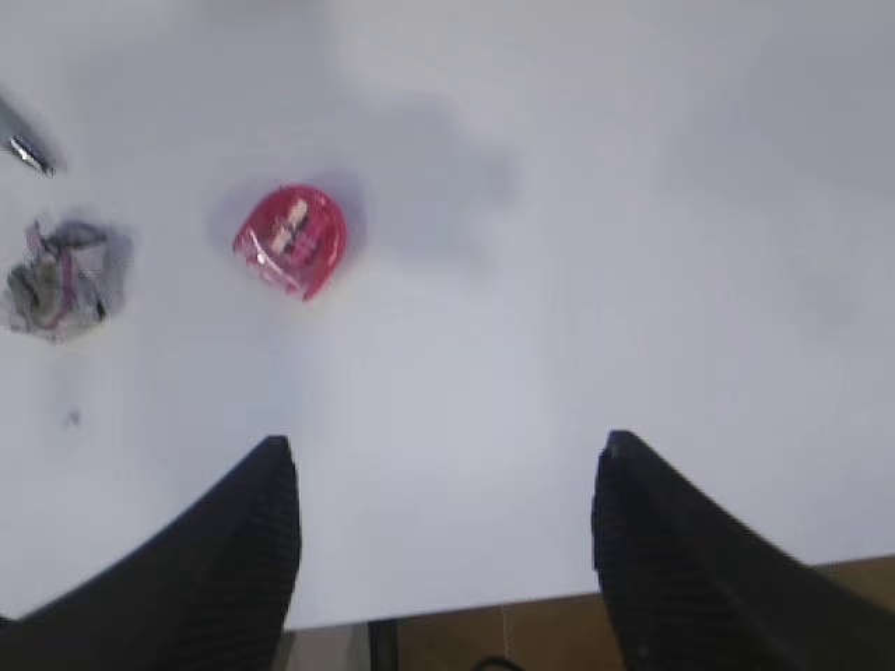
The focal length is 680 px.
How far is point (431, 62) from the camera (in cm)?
27.4
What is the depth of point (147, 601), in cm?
7.1
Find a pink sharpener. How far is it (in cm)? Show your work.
Position in the image: (290, 239)
Endpoints: (264, 279), (328, 194)
Size in the image = sqrt((328 - 264)^2 + (279 - 194)^2) = 106 px
True size: about 4.1 cm
Depth = focal length * true size / size in the image = 680 * 4.1 / 106 = 26.3 cm
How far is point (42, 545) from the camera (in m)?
0.28
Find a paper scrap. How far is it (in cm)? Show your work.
Position in the image: (55, 278)
Endpoints: (60, 342), (70, 219)
Size in the image = sqrt((70 - 60)^2 + (342 - 219)^2) = 123 px
True size: about 4.8 cm
Depth = focal length * true size / size in the image = 680 * 4.8 / 123 = 26.5 cm
